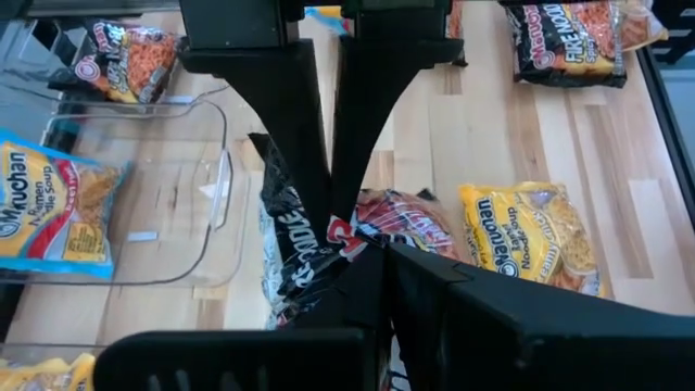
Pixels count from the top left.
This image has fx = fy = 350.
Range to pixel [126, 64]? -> approximately 42.2 centimetres
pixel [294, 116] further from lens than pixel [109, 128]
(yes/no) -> no
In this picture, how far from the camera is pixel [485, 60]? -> approximately 46.2 centimetres
